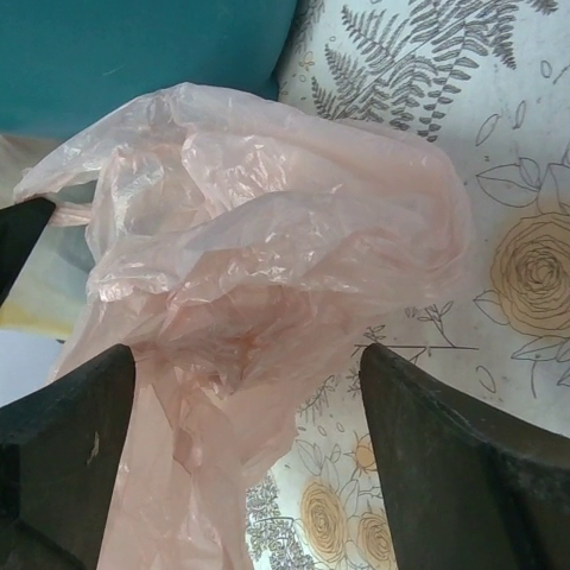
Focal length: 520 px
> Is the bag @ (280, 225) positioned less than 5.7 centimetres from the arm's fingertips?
yes
